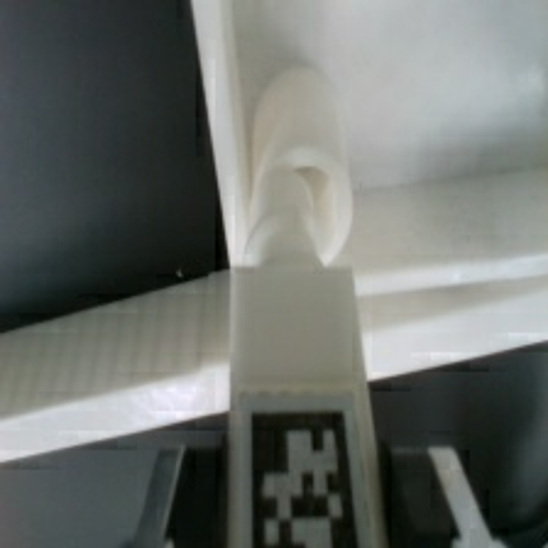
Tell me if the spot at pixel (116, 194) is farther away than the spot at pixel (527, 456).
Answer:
Nope
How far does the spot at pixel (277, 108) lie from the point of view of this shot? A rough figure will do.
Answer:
Relative to the camera, the spot at pixel (277, 108) sits at a depth of 0.13 meters.
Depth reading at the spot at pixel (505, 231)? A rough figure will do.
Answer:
The spot at pixel (505, 231) is at a depth of 0.15 meters.
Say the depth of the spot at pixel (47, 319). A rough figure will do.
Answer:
The camera's distance to the spot at pixel (47, 319) comes out to 0.19 meters.
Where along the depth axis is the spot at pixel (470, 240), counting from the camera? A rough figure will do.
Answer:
The spot at pixel (470, 240) lies at roughly 0.15 meters from the camera.
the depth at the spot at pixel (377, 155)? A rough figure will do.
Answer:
The spot at pixel (377, 155) lies at roughly 0.15 meters from the camera.
